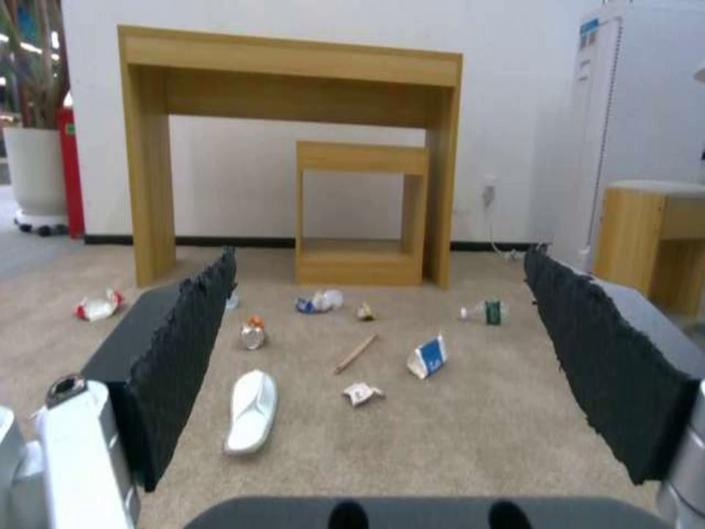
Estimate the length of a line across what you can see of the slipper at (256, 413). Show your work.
Real size ≈ 9.4 cm
Edges: (231, 410), (273, 416)
Size in pixels = √((273 - 231)² + (416 - 410)²) = 42 px
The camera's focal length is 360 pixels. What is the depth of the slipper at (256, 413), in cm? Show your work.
Depth = focal length × real size / size in pixels = 360 × 9.4 / 42 = 80.6 cm
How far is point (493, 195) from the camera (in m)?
2.254
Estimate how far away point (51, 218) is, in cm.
213.6
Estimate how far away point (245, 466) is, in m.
0.692
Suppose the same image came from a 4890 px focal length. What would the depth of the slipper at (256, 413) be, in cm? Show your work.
Depth = focal length × real size / size in pixels = 4890 × 9.4 / 42 = 1094.4 cm
